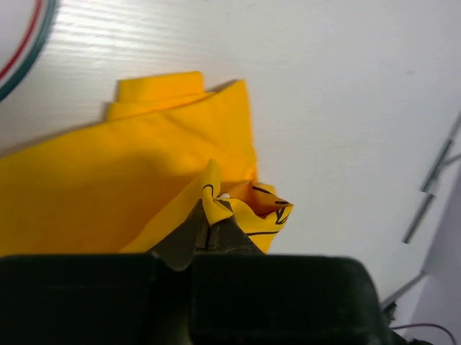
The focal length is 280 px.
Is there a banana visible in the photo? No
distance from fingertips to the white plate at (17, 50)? 127 millimeters.
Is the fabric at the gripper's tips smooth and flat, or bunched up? Bunched up
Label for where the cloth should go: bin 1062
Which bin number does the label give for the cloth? The label says the cloth should go in bin 1062.
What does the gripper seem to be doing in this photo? Handling a cloth
